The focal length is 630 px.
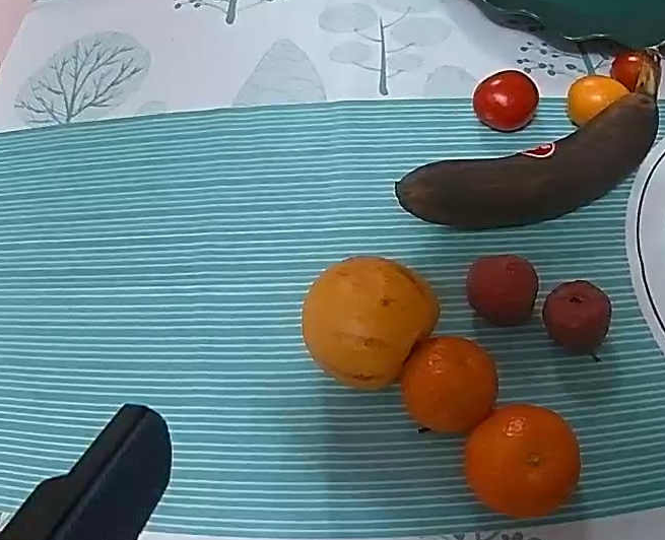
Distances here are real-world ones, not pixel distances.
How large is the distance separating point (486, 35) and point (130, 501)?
0.342 m

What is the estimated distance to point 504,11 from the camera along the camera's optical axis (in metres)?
0.336

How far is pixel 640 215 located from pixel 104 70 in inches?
13.19

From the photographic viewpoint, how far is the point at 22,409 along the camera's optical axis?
10.97 inches

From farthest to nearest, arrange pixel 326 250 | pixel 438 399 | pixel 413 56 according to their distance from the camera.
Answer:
1. pixel 413 56
2. pixel 326 250
3. pixel 438 399

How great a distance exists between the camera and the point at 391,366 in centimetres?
23.7

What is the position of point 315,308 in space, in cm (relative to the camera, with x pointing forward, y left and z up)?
(24.2, 0.7, -1.5)

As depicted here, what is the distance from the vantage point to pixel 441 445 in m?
0.254

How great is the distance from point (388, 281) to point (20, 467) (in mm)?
198

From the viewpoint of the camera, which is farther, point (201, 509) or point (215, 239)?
point (215, 239)

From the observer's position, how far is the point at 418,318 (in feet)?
0.784

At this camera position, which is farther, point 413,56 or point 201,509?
point 413,56

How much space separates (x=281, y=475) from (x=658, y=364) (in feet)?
0.577

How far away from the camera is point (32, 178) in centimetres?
34.1

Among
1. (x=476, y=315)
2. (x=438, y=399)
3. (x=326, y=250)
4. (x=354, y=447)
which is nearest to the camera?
(x=438, y=399)

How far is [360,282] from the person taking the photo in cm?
23.9

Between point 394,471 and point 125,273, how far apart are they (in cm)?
16.3

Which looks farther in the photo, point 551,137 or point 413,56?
point 413,56

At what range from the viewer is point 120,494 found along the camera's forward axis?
95 millimetres

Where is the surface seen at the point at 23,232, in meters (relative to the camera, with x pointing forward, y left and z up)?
(0.324, 0.176, 0.019)

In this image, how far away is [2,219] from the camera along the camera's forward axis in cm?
33.0

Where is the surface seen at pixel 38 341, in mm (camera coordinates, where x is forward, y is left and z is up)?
(294, 151, -37)

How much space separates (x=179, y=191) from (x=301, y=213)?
6.9cm
